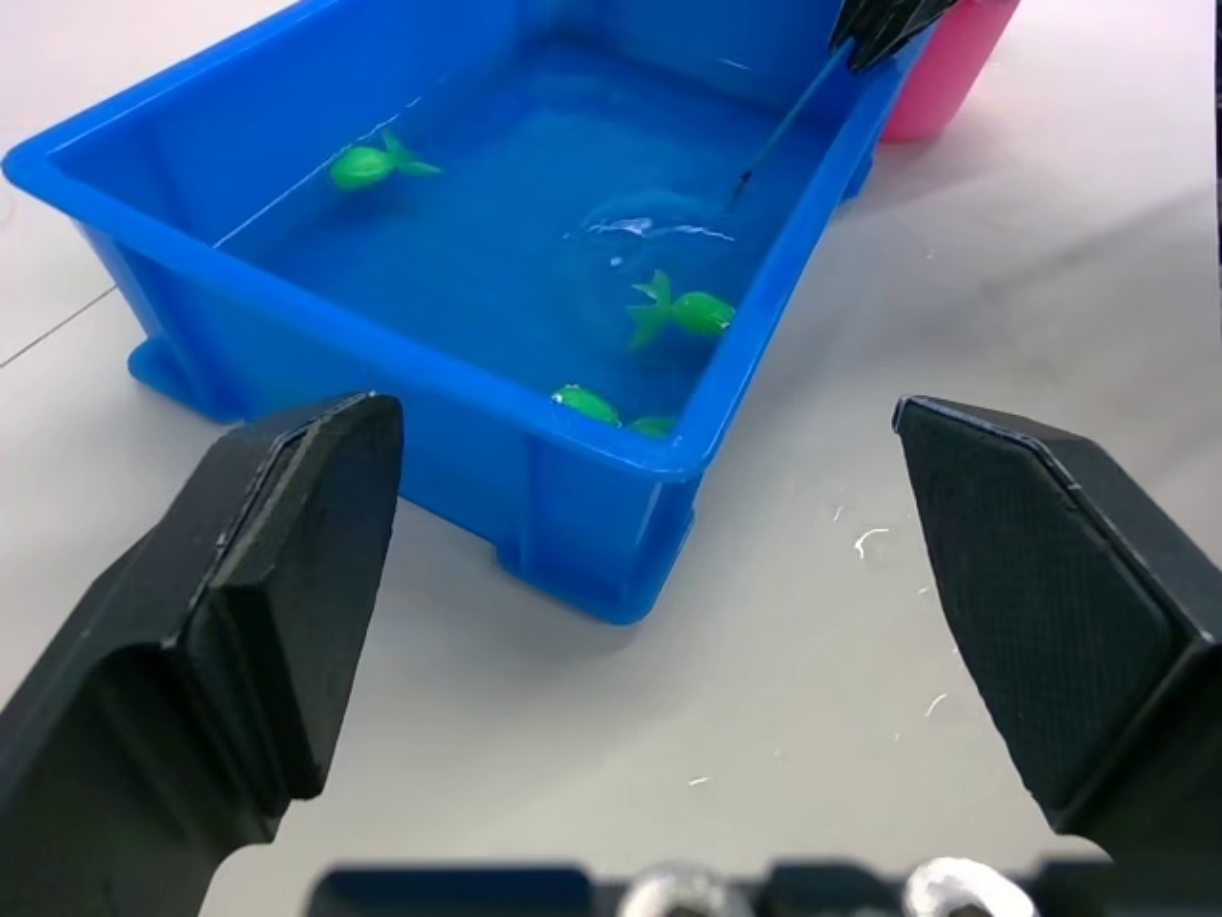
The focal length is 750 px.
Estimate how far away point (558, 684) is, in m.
0.20
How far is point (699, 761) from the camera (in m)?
0.20
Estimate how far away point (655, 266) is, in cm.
28.4
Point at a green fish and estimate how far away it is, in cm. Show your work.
Location: (697, 314)
Endpoints: (628, 312), (717, 298)
Span in the image = sqrt((717 - 628)**2 + (312 - 298)**2) = 90 px
True span ~ 3.2 cm
Distance = focal length * true span / span in the image = 750 * 3.2 / 90 = 26.7 cm
